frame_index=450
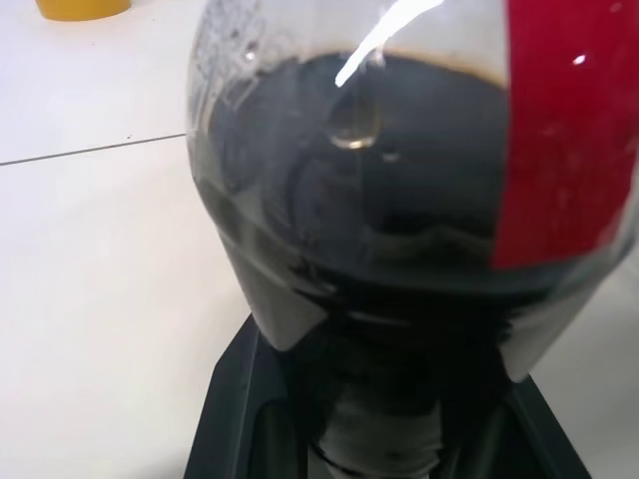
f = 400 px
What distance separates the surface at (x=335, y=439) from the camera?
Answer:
Around 0.068 m
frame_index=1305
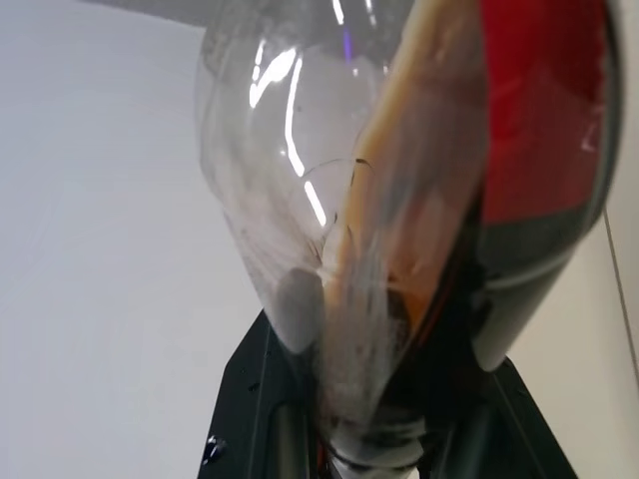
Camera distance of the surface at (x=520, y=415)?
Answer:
Around 0.065 m
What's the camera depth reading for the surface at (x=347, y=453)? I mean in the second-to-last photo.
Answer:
Around 0.070 m
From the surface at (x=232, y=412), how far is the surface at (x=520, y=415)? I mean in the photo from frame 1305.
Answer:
Around 0.047 m
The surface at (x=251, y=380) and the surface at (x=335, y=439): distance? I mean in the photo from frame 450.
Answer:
Around 0.019 m
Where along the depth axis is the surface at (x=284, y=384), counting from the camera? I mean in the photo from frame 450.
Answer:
Around 0.063 m
